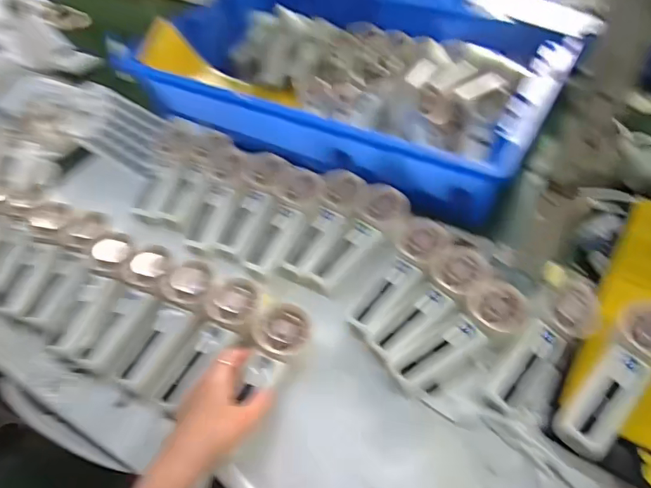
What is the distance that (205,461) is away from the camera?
1.213 ft

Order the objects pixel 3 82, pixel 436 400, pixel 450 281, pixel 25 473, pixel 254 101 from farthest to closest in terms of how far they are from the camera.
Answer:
pixel 25 473 > pixel 3 82 > pixel 254 101 > pixel 450 281 > pixel 436 400

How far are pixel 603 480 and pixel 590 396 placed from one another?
72 millimetres

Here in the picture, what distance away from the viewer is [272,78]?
915mm

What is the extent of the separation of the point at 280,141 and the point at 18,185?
1.303 ft

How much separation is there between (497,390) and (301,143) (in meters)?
0.463

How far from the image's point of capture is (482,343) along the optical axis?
463 millimetres

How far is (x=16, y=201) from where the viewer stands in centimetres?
67.3

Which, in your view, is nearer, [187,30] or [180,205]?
[180,205]

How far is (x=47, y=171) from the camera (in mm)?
767

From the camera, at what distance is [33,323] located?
549mm

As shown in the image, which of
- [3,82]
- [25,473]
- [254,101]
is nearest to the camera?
[254,101]

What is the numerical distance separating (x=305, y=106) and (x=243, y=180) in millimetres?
228

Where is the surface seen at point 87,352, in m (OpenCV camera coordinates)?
(-0.257, 0.119, 0.504)

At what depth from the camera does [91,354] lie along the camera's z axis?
0.502 m

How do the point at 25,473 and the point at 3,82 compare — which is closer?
the point at 3,82

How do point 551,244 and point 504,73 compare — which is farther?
point 504,73

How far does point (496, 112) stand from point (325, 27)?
1.531 feet

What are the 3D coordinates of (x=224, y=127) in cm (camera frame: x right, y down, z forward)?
(-16.3, -18.6, 78.3)

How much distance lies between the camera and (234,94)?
757 mm

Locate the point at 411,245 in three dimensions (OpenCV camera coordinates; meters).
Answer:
(0.102, 0.004, 0.547)

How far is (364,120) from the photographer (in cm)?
73.4

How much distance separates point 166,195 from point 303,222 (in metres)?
0.216
